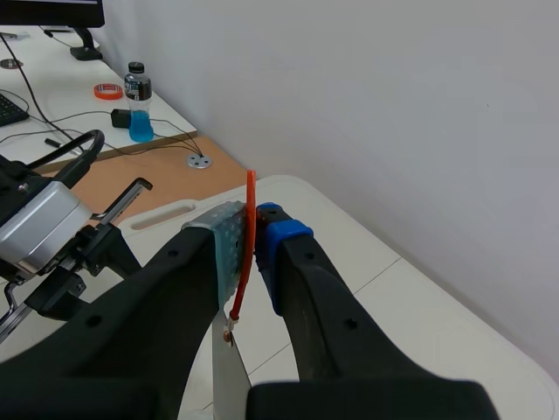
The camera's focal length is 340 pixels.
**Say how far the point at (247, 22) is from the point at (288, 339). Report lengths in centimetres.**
The distance is about 72.6 cm.

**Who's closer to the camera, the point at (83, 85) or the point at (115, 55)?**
The point at (83, 85) is nearer.

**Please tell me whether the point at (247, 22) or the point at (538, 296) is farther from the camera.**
It's the point at (247, 22).

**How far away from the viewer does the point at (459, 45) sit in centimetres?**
It's 50.9 cm away.

